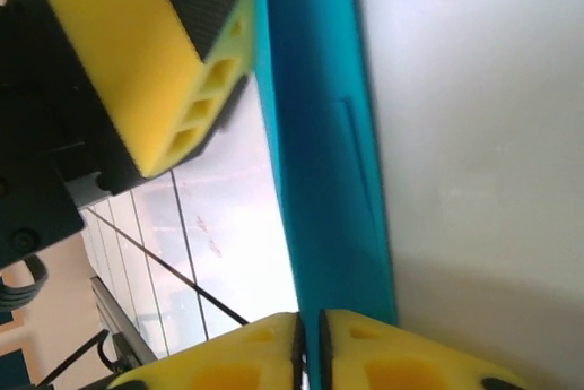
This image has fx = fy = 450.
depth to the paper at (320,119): 3.7 inches
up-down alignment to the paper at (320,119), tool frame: 1.6 inches up
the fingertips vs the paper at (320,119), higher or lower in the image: lower
